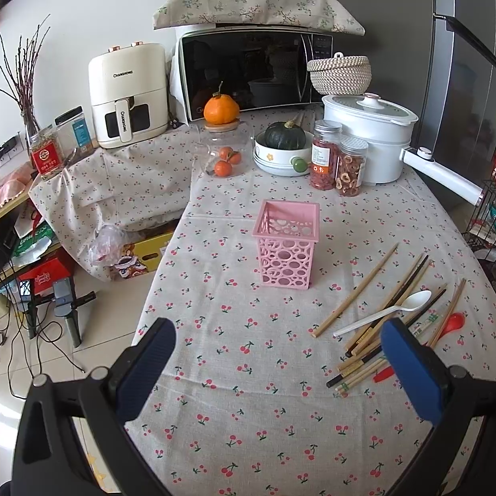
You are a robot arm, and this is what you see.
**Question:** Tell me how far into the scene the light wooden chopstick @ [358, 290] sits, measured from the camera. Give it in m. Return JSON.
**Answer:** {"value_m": 0.336}

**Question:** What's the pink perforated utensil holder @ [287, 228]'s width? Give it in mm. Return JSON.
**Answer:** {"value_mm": 67}

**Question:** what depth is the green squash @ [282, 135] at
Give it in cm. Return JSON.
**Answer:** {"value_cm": 51.4}

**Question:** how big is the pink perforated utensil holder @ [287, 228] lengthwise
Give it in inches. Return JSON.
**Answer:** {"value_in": 4.7}

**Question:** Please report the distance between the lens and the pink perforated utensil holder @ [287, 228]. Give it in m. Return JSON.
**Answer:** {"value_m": 0.350}

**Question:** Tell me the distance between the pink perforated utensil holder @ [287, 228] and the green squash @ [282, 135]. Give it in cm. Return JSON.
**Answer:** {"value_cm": 28.1}

